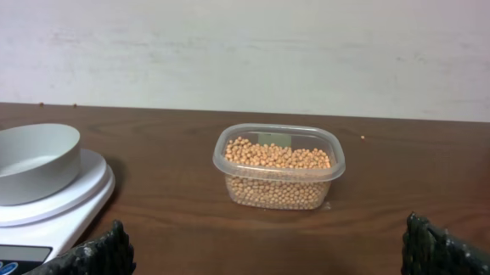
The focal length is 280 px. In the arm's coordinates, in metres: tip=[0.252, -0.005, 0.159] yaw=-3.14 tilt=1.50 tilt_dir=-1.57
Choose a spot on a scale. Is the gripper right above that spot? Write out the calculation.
Scale: pixel (40, 226)
Spot straight below the gripper: below the picture
Gap right in the picture ≈ -0.228 m
Gap up in the picture ≈ 0.142 m
Picture right, in the arm's axes = (cos(yaw), sin(yaw)) = (cos(-3.14), sin(-3.14)) = (-1.000, -0.002)
Picture up, in the arm's axes = (-sin(yaw), cos(yaw)) = (0.002, -1.000)
Move = gap right × picture right + gap up × picture up = -0.228 × (-1.000, -0.002) + 0.142 × (0.002, -1.000) = (0.228, -0.142) m
New position = tip + move = (0.252, -0.005) + (0.228, -0.142) = (0.480, -0.147) m
Length of the move = √(0.228² + (-0.142)²) = 0.269 m
Lined up (within 0.02 m)? 0.269 ≥ 0.02, so no
